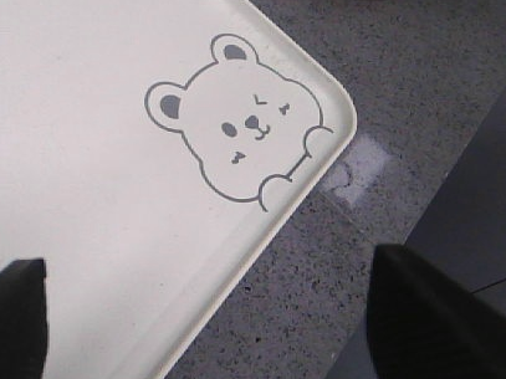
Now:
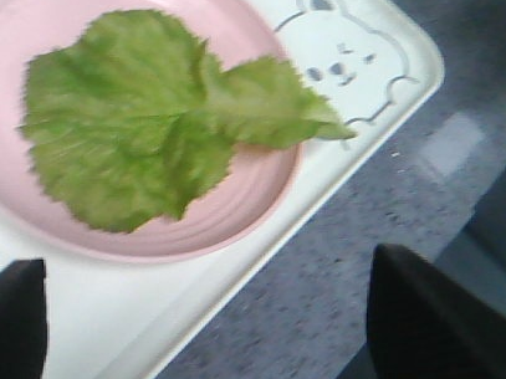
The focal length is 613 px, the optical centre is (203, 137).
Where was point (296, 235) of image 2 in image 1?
[215, 312]
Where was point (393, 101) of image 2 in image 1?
[310, 153]
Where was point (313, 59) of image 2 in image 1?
[227, 112]
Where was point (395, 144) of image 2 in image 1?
[315, 200]
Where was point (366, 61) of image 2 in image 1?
[280, 112]
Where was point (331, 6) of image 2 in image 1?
[244, 55]
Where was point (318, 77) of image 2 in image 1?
[233, 133]
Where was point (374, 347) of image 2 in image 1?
on the gripper
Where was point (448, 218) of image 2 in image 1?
hidden
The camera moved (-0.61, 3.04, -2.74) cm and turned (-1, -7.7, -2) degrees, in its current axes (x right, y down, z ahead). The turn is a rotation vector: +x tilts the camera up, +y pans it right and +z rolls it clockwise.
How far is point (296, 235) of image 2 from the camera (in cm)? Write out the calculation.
Match in image 1: (215, 312)
Lens distortion: small
With the camera's turn undone = (215, 312) rotated by (1, 7.7, 2) degrees = (292, 304)
Parallax in y = 304 - 235 = 69 px
Pixels from centre = 304 - 137 = 167 px
Depth = (focal length * move down - pixels from centre * move ahead) / parallax = (613 * 3.04 - 167 * (-2.74)) / 69 = (1863.52 - (-457.58)) / 69 = 2321.1 / 69 = 33.6 cm
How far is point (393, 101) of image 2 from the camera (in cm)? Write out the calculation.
Match in image 1: (310, 153)
Lens distortion: small
With the camera's turn undone = (310, 153) rotated by (1, 7.7, 2) degrees = (397, 148)
Parallax in y = 148 - 101 = 47 px
Pixels from centre = 148 - 137 = 11 px
Depth = (focal length * move down - pixels from centre * move ahead) / parallax = (613 * 3.04 - 11 * (-2.74)) / 47 = (1863.52 - (-30.14)) / 47 = 1893.66 / 47 = 40.3 cm
